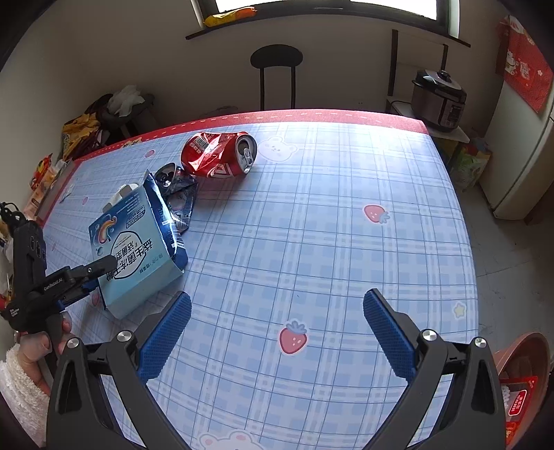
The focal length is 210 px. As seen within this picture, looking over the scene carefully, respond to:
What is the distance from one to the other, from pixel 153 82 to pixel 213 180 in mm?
1186

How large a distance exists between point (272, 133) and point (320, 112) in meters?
0.106

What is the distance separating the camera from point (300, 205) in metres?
0.247

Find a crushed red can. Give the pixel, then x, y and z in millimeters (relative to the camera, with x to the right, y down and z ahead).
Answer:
[217, 155], at (-75, -97, 258)

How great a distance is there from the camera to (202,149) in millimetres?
279

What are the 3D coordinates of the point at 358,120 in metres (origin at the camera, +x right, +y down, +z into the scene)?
(0.147, -0.194, 0.319)

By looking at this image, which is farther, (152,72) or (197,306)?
(152,72)

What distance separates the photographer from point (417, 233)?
20.0 cm

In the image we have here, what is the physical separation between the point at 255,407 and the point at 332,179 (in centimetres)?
26.8

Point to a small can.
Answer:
(178, 193)

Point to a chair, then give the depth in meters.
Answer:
(277,56), 0.696 meters

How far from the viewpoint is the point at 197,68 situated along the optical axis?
0.859 meters

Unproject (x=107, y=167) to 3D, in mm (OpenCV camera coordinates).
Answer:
(-453, -169, 424)

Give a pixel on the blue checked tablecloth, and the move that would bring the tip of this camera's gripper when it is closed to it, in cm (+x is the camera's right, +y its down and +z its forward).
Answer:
(329,242), offset (5.5, -2.4, 8.7)

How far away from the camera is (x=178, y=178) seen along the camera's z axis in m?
0.272

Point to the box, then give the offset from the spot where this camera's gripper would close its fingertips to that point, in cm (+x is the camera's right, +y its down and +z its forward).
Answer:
(138, 249), offset (-15.6, -1.5, 7.5)

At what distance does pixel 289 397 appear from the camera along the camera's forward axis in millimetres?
145

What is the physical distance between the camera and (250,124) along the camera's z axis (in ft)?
1.187

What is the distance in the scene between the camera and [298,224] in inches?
9.20

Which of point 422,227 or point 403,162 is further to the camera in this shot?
point 403,162

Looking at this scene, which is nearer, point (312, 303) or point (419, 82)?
point (312, 303)

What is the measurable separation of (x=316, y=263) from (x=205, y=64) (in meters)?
1.199

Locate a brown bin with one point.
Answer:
[522, 373]
